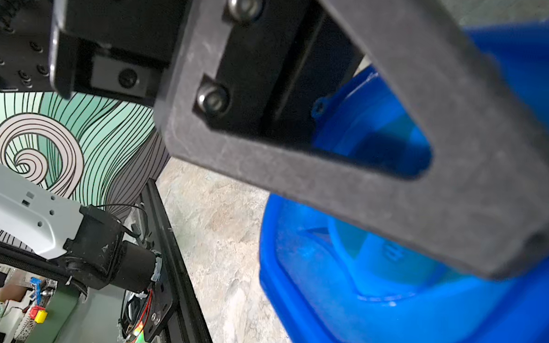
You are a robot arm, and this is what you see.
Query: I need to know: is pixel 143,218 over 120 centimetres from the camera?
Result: No.
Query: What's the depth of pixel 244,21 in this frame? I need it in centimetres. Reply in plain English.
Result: Seen from the camera, pixel 244,21 lies at a depth of 7.5 centimetres.
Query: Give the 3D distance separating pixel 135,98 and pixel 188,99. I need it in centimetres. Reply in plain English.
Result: The Euclidean distance from pixel 135,98 to pixel 188,99 measures 2.9 centimetres.
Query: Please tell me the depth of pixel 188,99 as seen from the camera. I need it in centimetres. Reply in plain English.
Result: Looking through the camera, pixel 188,99 is about 8.1 centimetres away.
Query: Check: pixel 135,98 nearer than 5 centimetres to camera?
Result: No.
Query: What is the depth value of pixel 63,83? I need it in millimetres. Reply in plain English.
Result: The range from the camera to pixel 63,83 is 84 millimetres.
